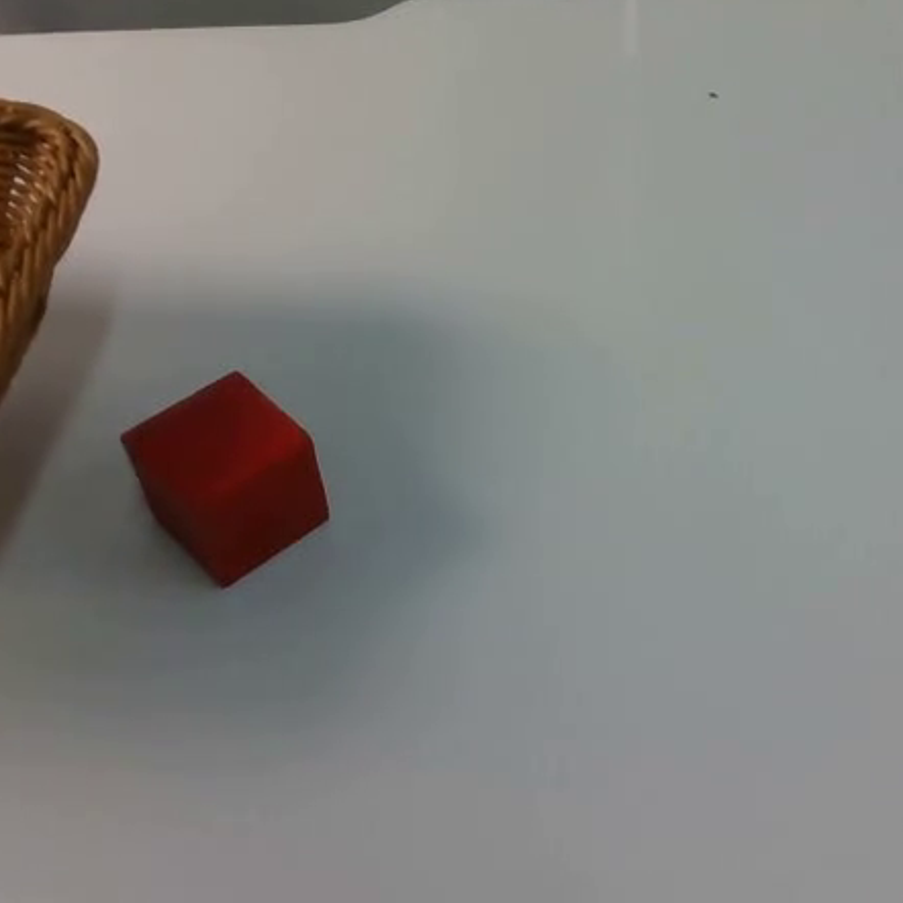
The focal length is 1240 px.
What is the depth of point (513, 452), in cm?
51.4
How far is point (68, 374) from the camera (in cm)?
54.9
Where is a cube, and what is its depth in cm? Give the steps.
Position in the image: (225, 477)
Edge pixels: (185, 398), (277, 552)
Size in the image = sqrt((277 - 185)^2 + (552 - 398)^2) = 179 px
Actual size: about 6.7 cm
Depth = focal length * actual size / size in the image = 1240 * 6.7 / 179 = 46.4 cm
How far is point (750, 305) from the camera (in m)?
0.57
